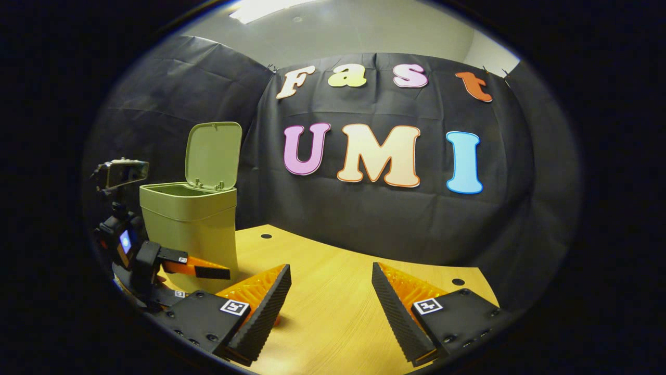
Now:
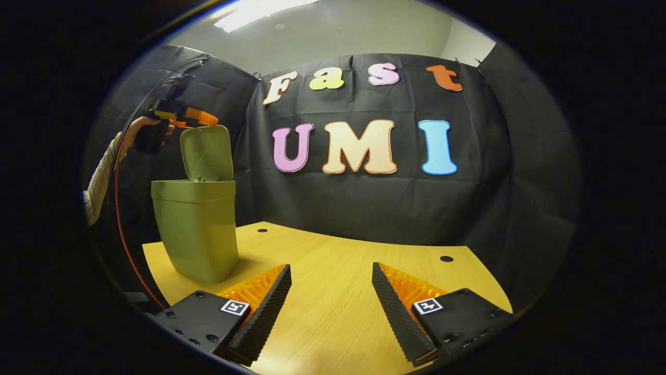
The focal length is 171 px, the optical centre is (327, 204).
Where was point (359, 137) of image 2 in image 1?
[380, 144]
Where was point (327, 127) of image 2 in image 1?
[345, 129]
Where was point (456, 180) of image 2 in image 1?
[480, 201]
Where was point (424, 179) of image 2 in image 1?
[448, 197]
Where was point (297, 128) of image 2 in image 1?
[312, 127]
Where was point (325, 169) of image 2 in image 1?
[341, 176]
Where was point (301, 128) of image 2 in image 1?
[316, 127]
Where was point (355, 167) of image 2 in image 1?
[373, 177]
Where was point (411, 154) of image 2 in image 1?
[436, 168]
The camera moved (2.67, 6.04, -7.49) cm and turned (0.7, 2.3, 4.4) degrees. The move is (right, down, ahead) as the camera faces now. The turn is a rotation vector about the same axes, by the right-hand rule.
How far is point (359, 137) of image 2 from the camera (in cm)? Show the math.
In image 1: (380, 144)
Lens distortion: too large to triangulate
Depth by eye ≈ 74.6 cm
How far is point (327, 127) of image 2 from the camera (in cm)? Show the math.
In image 1: (345, 129)
Lens distortion: too large to triangulate
Depth by eye ≈ 81.2 cm
